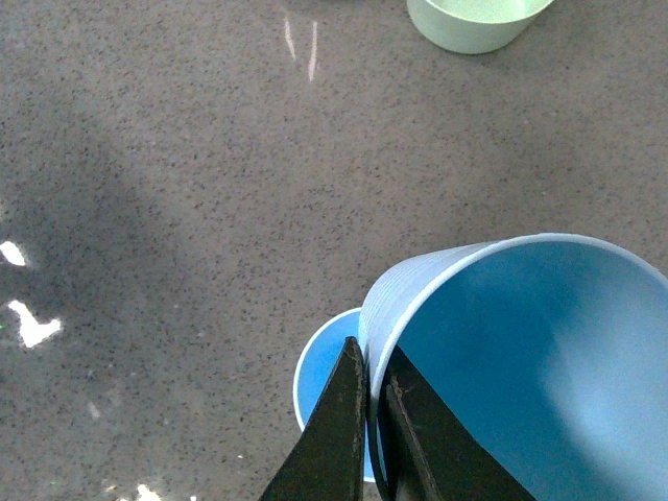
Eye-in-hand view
- distance camera to the point at (534, 55): 34.3 cm
- d(the point at (127, 129), the point at (388, 167)): 20.0 cm
- the point at (284, 248) to the point at (289, 470) dist: 23.4 cm
- lens-to-point at (43, 305) distance: 27.5 cm
- the point at (388, 167) depth value: 31.0 cm
